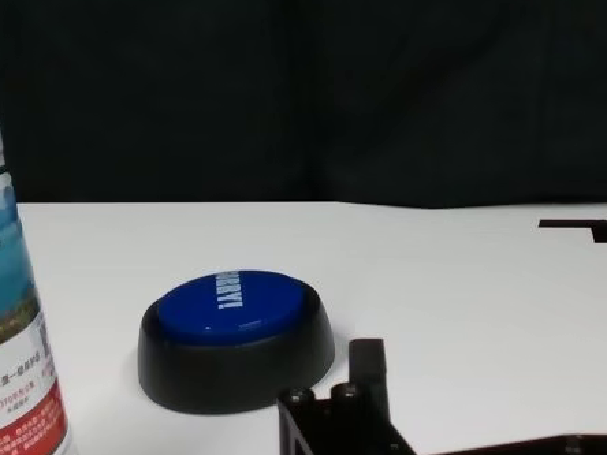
**Question:** Which one is closer up, the low blue button near <235, 335> or the spot at <591, 134>? Answer in JSON.
**Answer:** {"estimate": "low blue button near <235, 335>"}

**Question:** Let me know the depth of the spot at <588, 428>. I need it in m. Answer in JSON.
**Answer:** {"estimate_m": 0.305}

**Question:** What's the camera-distance offset of the spot at <536, 213> beyond the spot at <186, 340>? I need it in m. Answer in JSON.
**Answer:** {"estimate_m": 0.198}

